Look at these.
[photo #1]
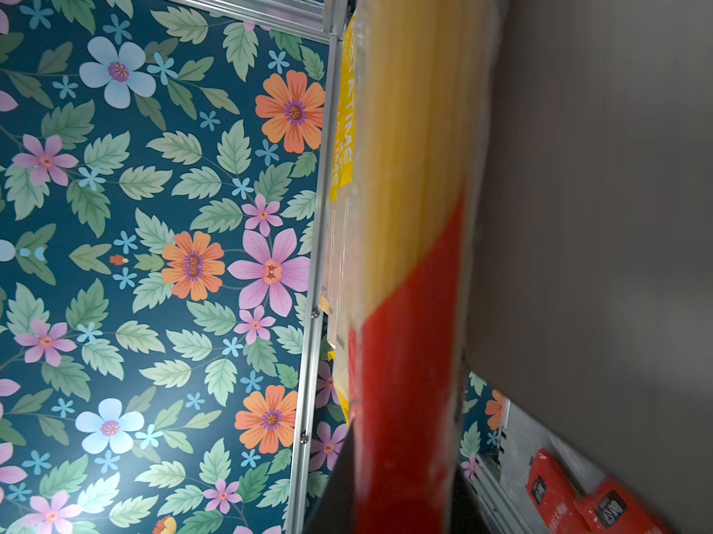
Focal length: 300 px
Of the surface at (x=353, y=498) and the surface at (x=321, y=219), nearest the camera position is the surface at (x=353, y=498).
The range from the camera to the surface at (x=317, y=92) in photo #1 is 50.1 centimetres.
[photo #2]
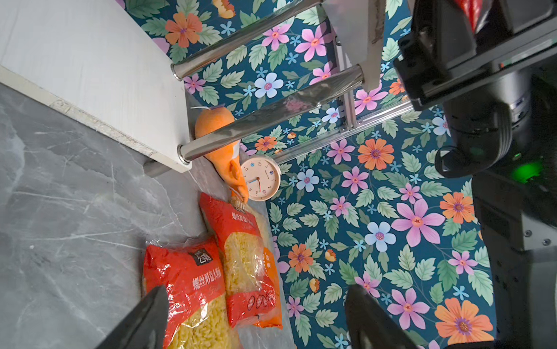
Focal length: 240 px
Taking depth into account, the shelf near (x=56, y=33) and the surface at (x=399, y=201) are 88.9 centimetres apart.
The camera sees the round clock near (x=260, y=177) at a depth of 69.4 centimetres.
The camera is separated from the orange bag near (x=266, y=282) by 50.4 centimetres.
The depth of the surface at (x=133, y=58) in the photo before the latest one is 46.1 centimetres.
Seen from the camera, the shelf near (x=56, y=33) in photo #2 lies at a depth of 20.8 centimetres.
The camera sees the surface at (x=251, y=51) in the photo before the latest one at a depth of 47.8 centimetres.
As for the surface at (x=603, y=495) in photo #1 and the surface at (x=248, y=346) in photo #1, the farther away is the surface at (x=248, y=346) in photo #1.
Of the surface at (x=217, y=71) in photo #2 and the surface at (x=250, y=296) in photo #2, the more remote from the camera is the surface at (x=217, y=71) in photo #2.
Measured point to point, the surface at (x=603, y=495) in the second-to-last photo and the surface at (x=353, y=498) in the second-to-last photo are 46.5 centimetres apart.
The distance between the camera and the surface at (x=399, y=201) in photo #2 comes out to 83.2 centimetres.
